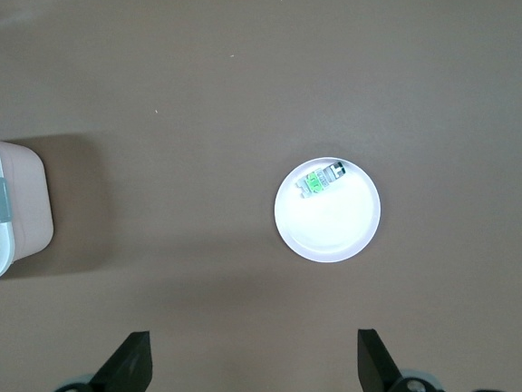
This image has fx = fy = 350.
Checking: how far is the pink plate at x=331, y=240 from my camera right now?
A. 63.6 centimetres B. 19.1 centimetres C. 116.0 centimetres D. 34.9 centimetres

A

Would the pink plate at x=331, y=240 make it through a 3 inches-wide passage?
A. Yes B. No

B

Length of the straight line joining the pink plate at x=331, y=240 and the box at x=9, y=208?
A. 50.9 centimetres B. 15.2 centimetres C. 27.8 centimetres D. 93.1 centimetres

A

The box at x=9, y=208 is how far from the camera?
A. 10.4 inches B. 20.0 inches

B

